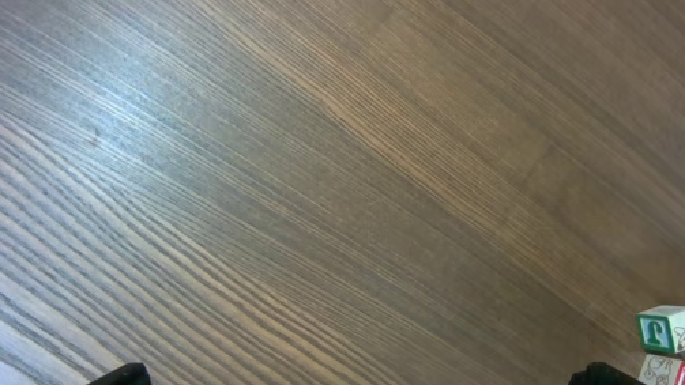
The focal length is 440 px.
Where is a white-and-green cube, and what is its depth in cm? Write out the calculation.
Location: (669, 324)
Endpoints: (664, 306), (674, 352)
Size in pixels = √((674 - 664)² + (352 - 306)²) = 47 px
Actual size ≈ 3.7 cm
Depth = focal length × actual size / size in pixels = 440 × 3.7 / 47 = 34.6 cm
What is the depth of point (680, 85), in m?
0.408
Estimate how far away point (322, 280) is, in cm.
29.6
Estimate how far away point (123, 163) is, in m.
0.267
